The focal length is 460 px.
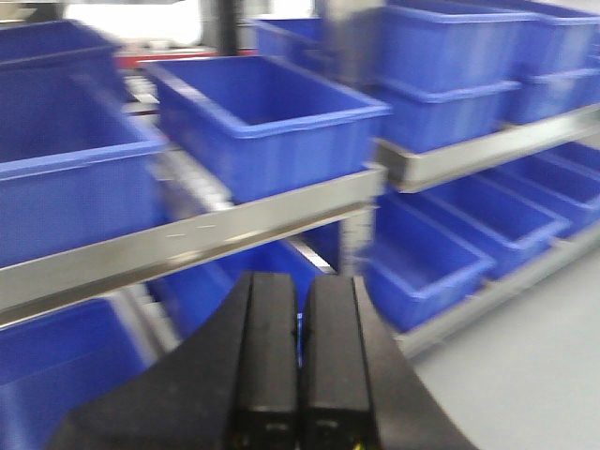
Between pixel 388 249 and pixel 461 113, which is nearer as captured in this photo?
pixel 461 113

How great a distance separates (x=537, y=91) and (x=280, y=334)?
1.376m

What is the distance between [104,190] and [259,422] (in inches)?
25.23

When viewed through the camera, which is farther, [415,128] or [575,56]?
[575,56]

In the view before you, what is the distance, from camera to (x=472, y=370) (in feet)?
5.330

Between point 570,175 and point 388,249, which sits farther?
point 570,175

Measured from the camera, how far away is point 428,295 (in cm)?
133.4

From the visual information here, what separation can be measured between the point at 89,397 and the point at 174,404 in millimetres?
1176

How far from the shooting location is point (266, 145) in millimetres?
802

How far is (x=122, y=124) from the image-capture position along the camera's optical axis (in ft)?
2.513

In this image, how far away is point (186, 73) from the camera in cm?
108.4

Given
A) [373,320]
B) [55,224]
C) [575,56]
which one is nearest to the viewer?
[373,320]

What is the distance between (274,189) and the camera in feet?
2.776

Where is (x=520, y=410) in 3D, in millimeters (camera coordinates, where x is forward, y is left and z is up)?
(1528, -766, -681)

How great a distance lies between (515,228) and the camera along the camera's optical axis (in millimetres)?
1799

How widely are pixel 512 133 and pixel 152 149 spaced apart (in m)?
1.011

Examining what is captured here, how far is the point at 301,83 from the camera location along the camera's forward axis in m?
1.067

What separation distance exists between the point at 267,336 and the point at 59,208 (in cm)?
61.8

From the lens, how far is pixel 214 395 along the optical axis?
0.071 metres

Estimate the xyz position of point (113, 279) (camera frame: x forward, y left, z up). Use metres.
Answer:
(0.736, 0.276, -0.121)

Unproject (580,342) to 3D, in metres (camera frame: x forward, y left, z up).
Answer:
(1.769, -1.117, -0.531)

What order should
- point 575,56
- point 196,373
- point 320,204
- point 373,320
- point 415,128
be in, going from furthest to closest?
point 575,56 → point 415,128 → point 320,204 → point 373,320 → point 196,373
